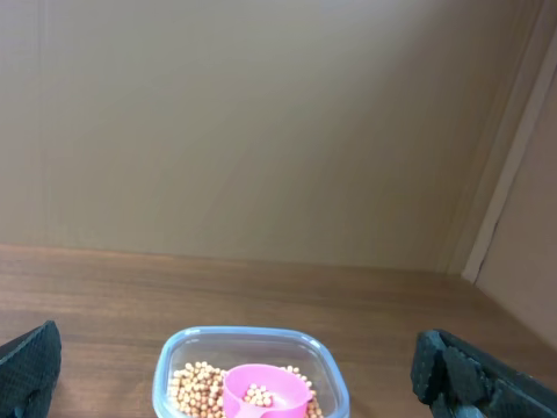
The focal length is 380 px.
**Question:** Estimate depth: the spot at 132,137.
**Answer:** roughly 56.8 cm

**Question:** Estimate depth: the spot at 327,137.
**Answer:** roughly 63.3 cm

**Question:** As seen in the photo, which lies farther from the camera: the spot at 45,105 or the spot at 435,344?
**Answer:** the spot at 45,105

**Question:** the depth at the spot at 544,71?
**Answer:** roughly 65.9 cm

